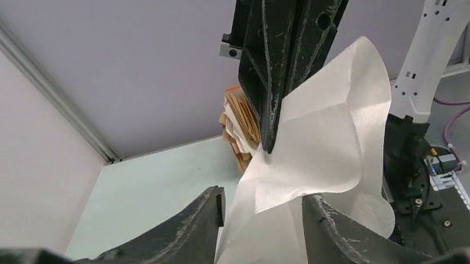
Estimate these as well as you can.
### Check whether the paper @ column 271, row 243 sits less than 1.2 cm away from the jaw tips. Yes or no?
No

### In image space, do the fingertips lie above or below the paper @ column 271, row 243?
Above

